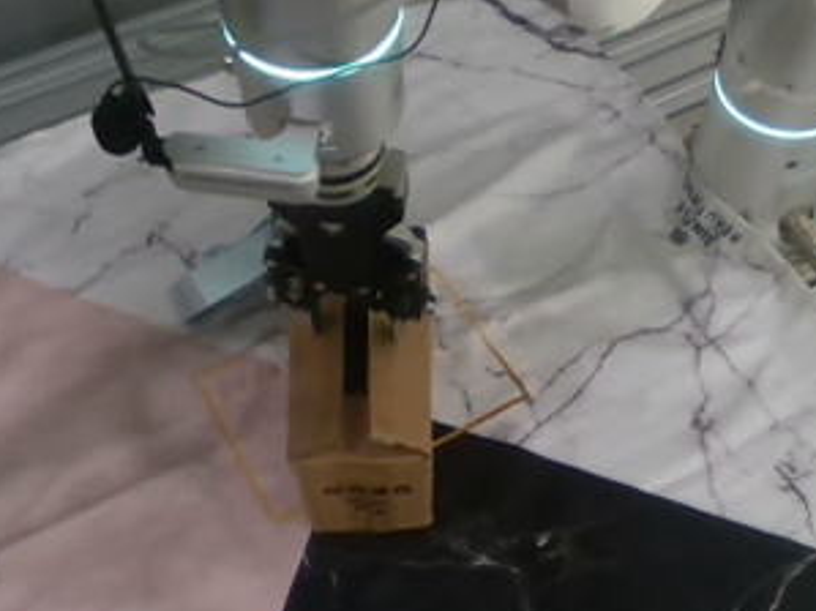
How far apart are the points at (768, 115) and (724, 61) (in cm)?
6.1
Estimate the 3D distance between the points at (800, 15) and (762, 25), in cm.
4.0
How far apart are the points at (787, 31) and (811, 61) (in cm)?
3.4
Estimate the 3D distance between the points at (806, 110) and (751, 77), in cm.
5.4
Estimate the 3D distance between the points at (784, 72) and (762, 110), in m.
0.049
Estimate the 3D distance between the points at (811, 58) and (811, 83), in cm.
2.8
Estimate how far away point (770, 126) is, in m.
1.079
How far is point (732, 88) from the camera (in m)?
1.078
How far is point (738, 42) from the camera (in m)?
1.044
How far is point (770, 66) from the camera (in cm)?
102.6
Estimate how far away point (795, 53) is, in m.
1.004
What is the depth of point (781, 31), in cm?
99.5
